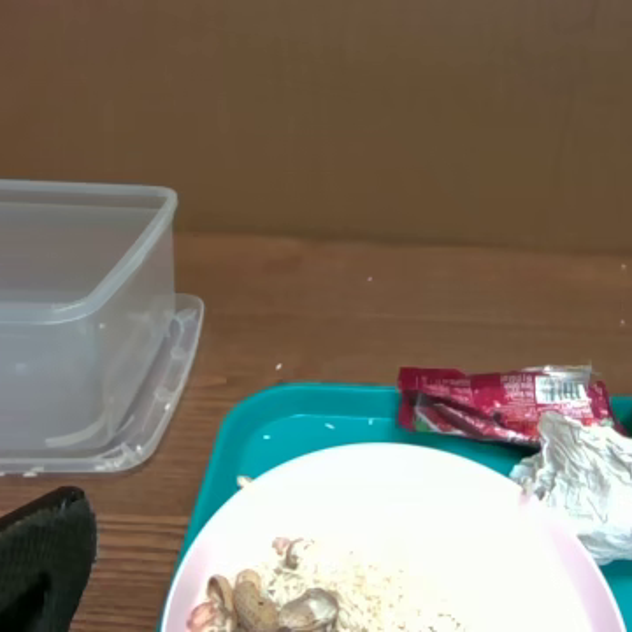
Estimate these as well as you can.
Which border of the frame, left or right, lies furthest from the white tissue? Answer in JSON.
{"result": "left"}
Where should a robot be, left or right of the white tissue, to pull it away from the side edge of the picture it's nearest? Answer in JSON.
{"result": "left"}
